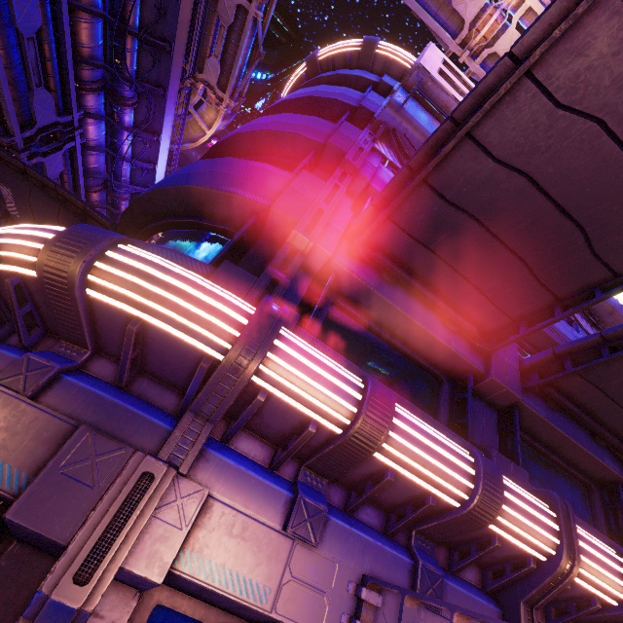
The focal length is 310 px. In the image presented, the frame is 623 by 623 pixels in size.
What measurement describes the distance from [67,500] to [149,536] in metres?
0.73

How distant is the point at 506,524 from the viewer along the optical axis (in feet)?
12.9

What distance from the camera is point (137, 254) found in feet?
10.9

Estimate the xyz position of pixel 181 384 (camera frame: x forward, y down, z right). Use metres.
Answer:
(3.54, 0.84, -1.48)

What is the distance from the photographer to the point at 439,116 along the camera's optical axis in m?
8.84

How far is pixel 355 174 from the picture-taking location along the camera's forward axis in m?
7.40

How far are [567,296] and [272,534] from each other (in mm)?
6122

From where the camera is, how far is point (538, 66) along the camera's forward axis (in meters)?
3.69

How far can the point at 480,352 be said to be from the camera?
660cm

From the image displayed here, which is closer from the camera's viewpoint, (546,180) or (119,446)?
(119,446)

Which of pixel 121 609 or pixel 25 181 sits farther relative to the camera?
pixel 25 181

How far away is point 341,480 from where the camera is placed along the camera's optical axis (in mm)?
3992

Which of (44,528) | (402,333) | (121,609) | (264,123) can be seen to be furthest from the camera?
(264,123)

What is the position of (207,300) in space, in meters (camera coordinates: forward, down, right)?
(3.21, -0.12, -1.07)

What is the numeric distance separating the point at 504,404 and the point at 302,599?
18.3 ft

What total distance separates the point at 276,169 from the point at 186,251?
7.95ft

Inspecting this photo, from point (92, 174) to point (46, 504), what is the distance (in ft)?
52.6

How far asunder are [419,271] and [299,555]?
4.98m

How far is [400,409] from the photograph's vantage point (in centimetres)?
386

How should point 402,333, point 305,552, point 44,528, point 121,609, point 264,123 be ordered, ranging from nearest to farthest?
point 44,528, point 121,609, point 305,552, point 402,333, point 264,123

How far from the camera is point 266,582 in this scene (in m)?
3.08

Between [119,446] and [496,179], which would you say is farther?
[496,179]

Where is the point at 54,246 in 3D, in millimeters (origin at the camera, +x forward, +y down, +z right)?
(3162, -657, -2604)
